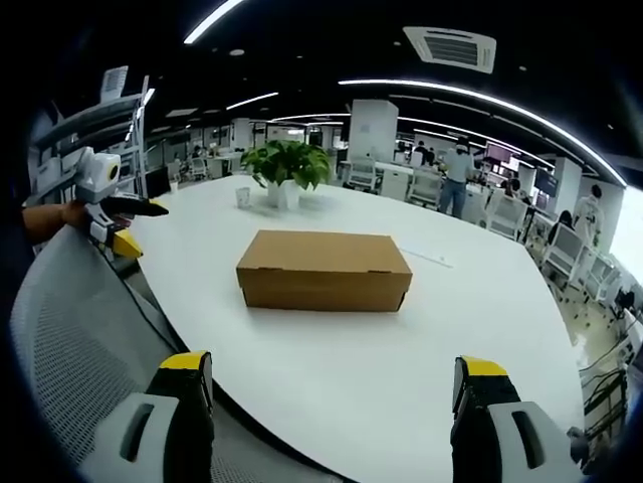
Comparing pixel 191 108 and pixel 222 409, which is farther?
pixel 191 108

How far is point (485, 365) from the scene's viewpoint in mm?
77

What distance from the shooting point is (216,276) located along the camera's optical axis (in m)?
0.442

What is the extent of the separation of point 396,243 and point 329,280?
39.0 cm

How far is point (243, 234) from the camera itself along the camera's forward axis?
2.098 ft

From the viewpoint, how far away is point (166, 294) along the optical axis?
1.194 feet

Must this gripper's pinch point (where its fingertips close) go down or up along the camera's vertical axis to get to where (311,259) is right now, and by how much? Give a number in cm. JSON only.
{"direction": "up", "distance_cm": 5.4}

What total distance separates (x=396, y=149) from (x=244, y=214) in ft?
19.398

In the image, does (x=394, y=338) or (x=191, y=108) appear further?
(x=191, y=108)

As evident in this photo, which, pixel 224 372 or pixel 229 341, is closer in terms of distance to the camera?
pixel 224 372

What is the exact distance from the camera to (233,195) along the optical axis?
1.087 meters

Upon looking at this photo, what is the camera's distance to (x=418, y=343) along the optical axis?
319 mm

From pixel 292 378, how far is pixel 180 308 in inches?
10.72

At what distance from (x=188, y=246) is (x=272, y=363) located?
0.501 m

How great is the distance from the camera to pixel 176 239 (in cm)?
58.5

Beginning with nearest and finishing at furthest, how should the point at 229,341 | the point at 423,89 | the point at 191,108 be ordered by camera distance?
the point at 229,341, the point at 423,89, the point at 191,108

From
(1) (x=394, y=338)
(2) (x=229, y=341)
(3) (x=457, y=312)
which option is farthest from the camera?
(3) (x=457, y=312)

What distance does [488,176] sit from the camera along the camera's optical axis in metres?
2.606

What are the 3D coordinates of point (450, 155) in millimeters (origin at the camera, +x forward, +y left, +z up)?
(2279, -1581, 1369)

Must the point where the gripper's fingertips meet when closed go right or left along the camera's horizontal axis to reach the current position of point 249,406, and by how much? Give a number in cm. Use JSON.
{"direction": "left", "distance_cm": 11.7}

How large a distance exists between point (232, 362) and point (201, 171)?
20.043ft

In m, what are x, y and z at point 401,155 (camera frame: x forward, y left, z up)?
(5.160, -1.910, 2.830)

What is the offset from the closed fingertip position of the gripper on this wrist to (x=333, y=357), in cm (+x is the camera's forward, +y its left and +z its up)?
(16.6, 1.0, -9.3)

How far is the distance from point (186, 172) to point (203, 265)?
590.8 cm

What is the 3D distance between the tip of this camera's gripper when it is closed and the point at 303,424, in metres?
0.169

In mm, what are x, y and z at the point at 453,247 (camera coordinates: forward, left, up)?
(671, -433, 39)

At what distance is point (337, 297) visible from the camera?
14.23 inches
